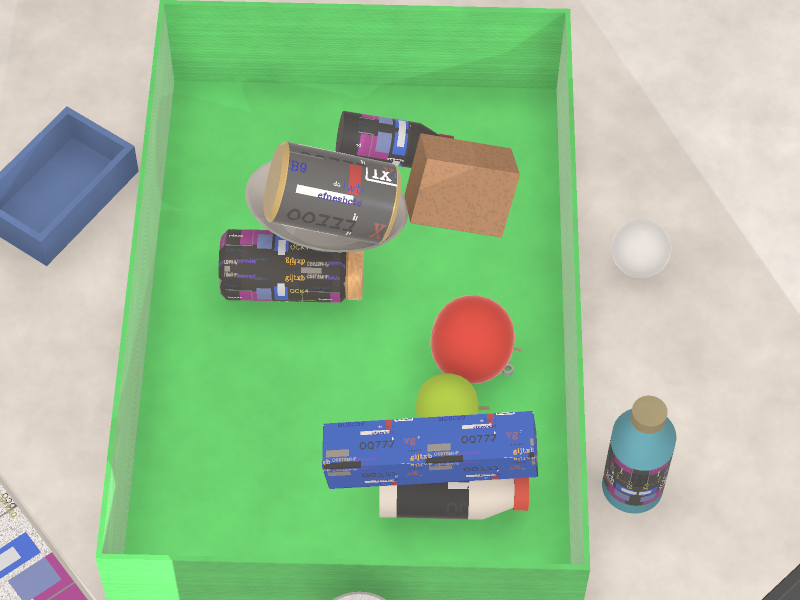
Distance from camera to the surface at 554,34: does it exceed 78 centimeters? Yes
Looking at this photo, what's the depth of the surface at 208,299? Tell me briefly. Around 188 centimeters.
If I'm looking through this camera, how far away is the can at 332,193? Tell me briefly. Roughly 175 centimeters.
How far off is the bottle at 380,138 from whoever took this picture? Tell me briefly. Roughly 188 centimeters from the viewpoint.
Determine the distance from the bottle at 380,138 to the can at 332,193. Tell me briefly. About 14 centimeters.
please estimate depth for the surface at 507,37
Tell me briefly. Roughly 196 centimeters from the viewpoint.
Given 83 centimeters, is the surface at 190,224 nearer the camera than that? No
